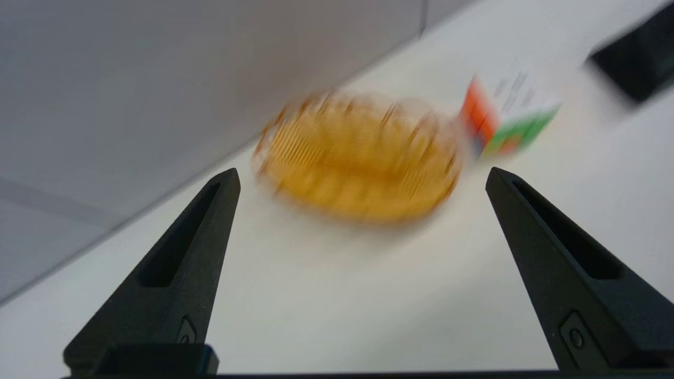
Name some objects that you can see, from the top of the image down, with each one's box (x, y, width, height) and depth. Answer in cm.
black plastic object: [591, 3, 83, 100]; 32.2 cm
small cardboard box: [461, 67, 100, 87]; 29.6 cm
amber glass bowl: [253, 92, 208, 131]; 33.9 cm
black plastic object: [487, 167, 187, 205]; 7.1 cm

